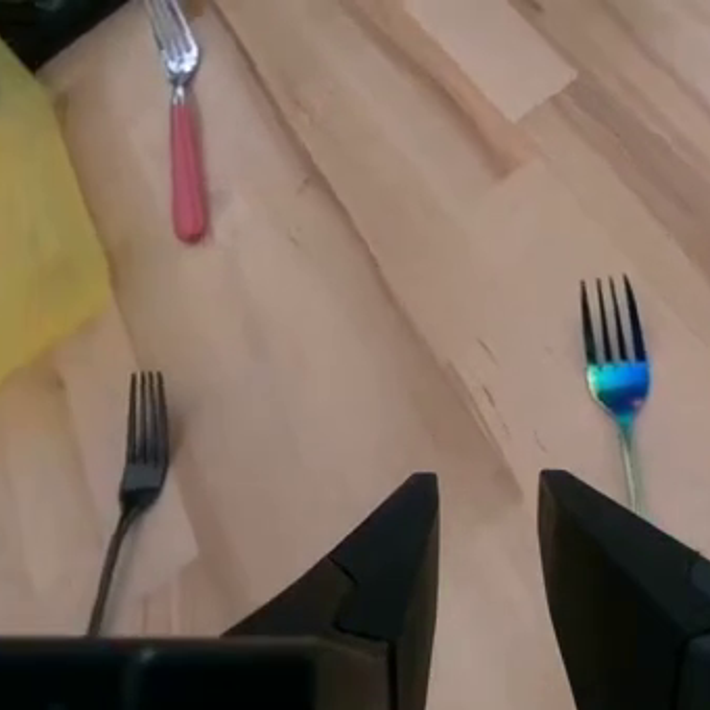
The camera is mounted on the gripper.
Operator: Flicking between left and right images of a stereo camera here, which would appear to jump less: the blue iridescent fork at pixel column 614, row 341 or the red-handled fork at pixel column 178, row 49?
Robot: The red-handled fork.
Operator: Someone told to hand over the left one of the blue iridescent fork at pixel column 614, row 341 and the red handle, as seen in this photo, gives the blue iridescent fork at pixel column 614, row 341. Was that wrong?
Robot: Yes.
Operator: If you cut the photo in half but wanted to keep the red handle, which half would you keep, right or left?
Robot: Left.
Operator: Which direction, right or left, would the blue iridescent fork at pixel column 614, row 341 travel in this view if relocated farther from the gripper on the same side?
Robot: Right.
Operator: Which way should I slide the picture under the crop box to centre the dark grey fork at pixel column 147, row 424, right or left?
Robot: Right.
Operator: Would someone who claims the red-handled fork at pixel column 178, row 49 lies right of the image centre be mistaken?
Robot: Yes.
